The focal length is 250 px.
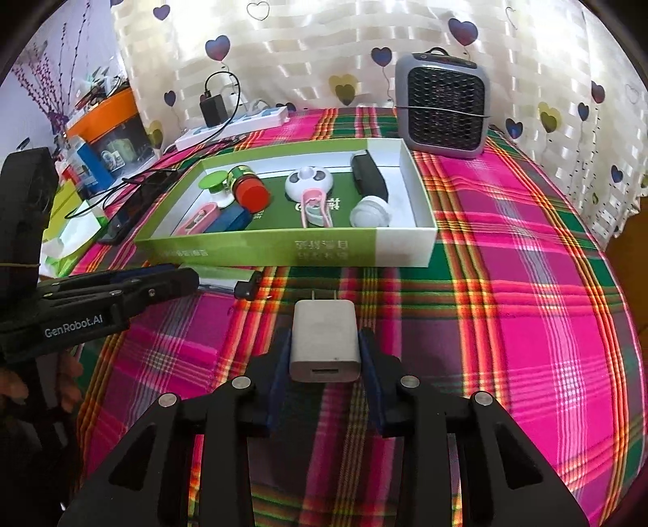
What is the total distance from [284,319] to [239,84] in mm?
549

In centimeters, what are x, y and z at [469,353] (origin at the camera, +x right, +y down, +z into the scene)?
(8.3, 4.6, 11.8)

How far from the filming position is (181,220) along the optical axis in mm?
236

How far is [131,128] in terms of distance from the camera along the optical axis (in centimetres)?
38.5

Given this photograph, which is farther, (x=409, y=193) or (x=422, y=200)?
(x=409, y=193)

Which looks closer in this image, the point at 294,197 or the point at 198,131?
the point at 294,197

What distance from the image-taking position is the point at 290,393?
0.394 feet

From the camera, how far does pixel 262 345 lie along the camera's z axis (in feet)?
0.459

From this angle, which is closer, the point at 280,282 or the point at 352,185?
the point at 280,282

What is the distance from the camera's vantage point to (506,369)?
10.6cm

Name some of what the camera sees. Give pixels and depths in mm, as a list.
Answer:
- black grille (444, 102): 208 mm
- plaid pink-and-green tablecloth (527, 304): 128 mm

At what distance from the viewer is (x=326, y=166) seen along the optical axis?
25.6 centimetres

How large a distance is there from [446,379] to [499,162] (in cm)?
31.0

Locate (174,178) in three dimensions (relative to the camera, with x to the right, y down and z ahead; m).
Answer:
(-0.234, -0.147, 0.326)

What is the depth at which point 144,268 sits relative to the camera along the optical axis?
0.507 ft

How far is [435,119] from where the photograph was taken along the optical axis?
227mm

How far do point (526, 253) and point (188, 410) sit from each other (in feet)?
0.783

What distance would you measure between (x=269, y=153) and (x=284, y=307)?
184 mm
